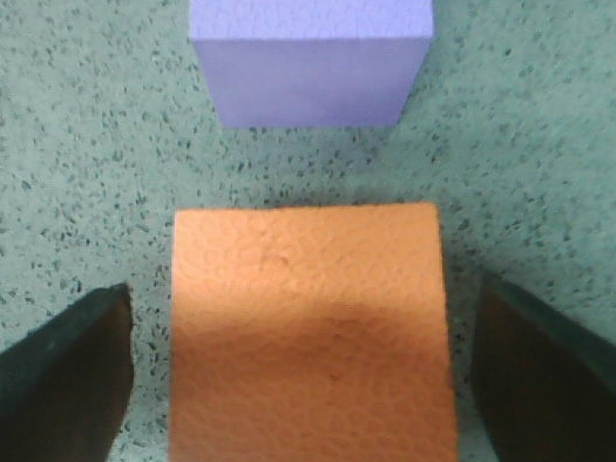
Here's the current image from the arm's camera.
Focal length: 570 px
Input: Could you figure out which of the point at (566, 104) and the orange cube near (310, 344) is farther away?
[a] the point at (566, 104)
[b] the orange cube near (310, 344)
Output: a
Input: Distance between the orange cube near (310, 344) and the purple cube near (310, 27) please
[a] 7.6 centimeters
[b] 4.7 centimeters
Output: a
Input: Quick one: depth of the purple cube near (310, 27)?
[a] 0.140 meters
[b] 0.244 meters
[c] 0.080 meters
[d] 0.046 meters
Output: a
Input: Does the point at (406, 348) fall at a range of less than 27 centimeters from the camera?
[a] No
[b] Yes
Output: b
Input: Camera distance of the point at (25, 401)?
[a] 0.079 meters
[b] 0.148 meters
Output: a
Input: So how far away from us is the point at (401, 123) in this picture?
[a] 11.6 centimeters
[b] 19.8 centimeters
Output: b
